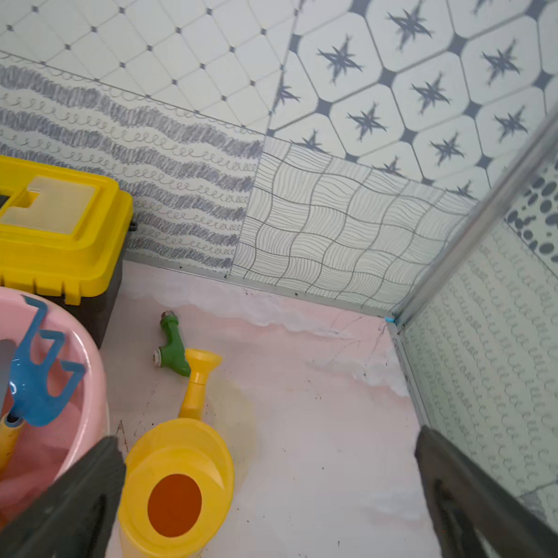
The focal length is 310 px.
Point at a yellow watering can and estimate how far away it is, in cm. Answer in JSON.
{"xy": [179, 477], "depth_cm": 26.4}
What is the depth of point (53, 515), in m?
0.066
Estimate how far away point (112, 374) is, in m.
0.425
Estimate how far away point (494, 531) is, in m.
0.064
